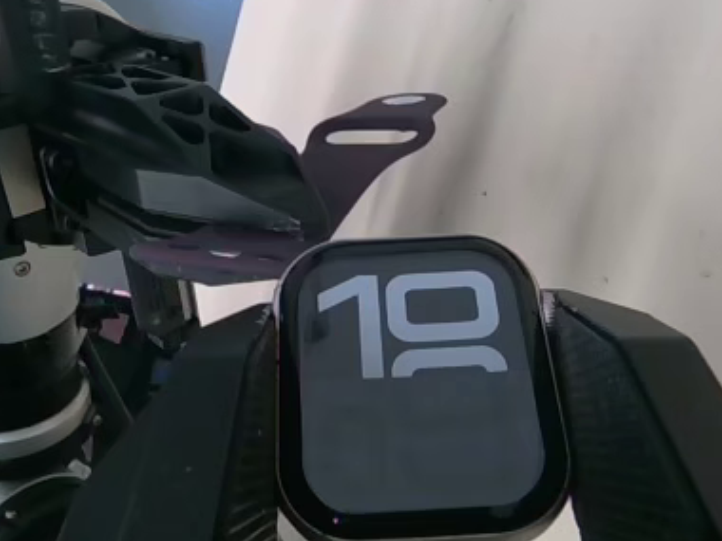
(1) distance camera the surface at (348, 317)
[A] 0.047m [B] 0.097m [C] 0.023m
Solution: B
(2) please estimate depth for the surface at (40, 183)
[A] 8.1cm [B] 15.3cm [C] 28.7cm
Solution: B
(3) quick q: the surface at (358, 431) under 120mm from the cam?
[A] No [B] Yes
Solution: B
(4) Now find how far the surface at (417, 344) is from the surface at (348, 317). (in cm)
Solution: 0.9cm
